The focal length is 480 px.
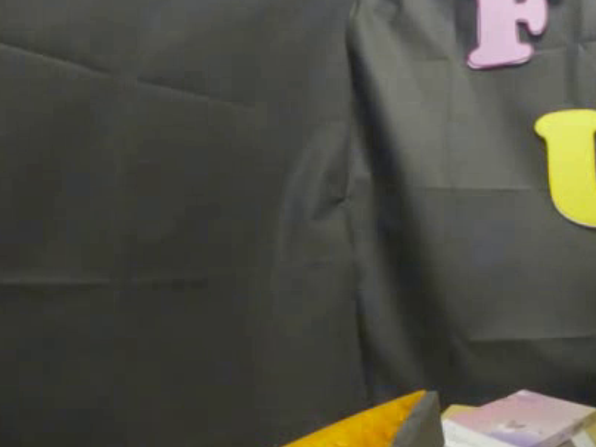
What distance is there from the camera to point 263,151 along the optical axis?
1.100 meters

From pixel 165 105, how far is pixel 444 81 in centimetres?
72.1

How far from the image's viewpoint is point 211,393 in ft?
3.069

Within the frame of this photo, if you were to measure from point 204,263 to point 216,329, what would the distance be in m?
0.151

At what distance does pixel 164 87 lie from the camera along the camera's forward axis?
3.001ft

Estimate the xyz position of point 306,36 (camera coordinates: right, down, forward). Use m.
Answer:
(-0.011, -0.558, 1.205)

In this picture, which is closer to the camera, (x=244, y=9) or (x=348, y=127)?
(x=244, y=9)

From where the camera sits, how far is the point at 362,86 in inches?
50.07

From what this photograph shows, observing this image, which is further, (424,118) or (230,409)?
(424,118)

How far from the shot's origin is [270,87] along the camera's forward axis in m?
1.118

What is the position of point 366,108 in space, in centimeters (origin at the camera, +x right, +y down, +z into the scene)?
(18.0, -35.3, 125.0)

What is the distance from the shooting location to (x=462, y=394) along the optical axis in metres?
1.056

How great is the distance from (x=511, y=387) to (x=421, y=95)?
0.872 metres

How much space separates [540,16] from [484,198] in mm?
580

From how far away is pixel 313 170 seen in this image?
3.916 ft

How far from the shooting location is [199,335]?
0.944 meters

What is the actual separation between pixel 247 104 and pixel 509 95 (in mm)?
647

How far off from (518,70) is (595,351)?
2.668ft

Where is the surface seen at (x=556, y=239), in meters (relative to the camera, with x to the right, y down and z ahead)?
(0.558, 0.054, 0.921)

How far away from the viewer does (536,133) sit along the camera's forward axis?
0.978 meters

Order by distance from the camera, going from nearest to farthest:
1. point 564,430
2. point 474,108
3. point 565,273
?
1. point 564,430
2. point 565,273
3. point 474,108

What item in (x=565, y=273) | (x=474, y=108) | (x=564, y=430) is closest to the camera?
(x=564, y=430)

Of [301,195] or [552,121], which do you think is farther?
[301,195]
